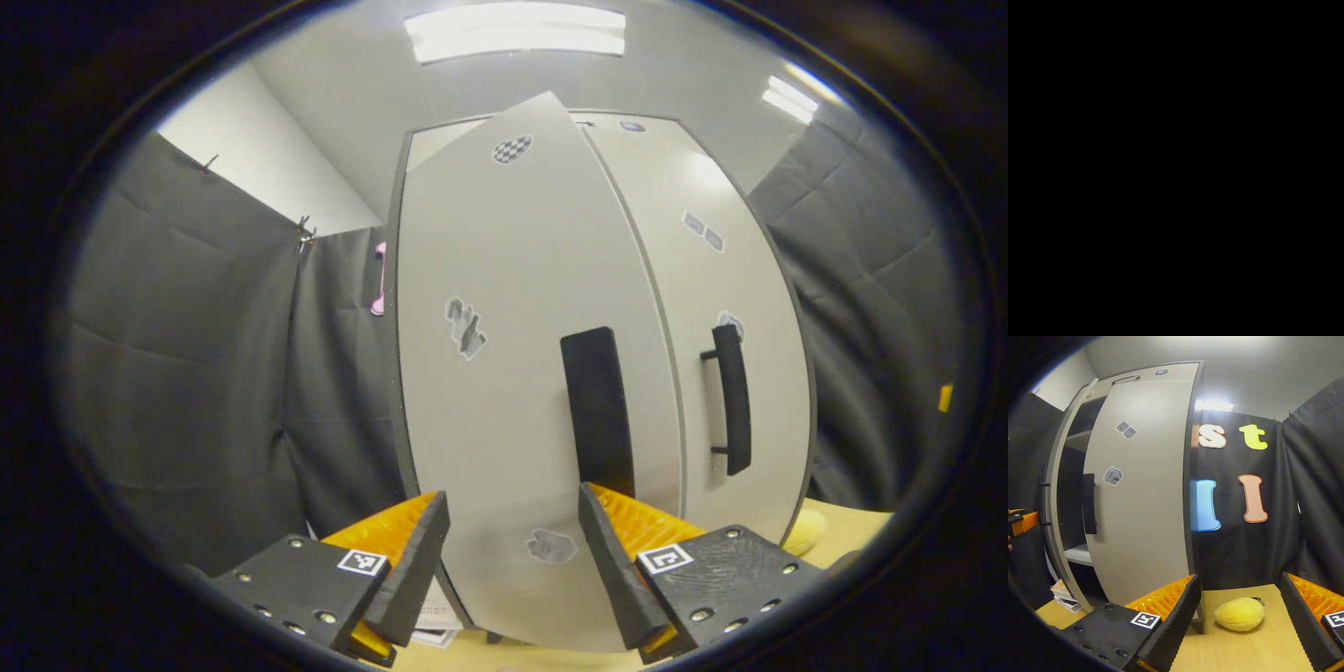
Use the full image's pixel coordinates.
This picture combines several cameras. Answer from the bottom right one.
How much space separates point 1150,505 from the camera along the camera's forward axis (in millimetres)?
415

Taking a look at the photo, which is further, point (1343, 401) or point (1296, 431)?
point (1296, 431)

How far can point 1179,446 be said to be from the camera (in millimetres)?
405

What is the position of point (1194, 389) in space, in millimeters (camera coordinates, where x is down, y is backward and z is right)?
(-382, -399, 16)

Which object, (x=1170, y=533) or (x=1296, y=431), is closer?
(x=1170, y=533)

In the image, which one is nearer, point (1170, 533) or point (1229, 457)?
point (1170, 533)

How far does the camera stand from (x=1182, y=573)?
16.19 inches

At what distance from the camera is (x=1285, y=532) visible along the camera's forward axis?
2.789 ft

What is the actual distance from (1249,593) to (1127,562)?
0.70 meters

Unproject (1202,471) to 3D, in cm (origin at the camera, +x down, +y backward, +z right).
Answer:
(-20.6, -91.9, 14.0)

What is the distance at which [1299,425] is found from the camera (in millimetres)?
795

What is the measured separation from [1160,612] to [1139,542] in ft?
1.13

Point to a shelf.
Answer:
(1078, 554)

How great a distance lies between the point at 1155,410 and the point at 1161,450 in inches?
5.81

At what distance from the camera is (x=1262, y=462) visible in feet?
3.10

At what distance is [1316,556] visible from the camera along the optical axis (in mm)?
649

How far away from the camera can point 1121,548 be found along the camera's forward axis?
43.7cm

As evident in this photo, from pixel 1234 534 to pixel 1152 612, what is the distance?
846 mm
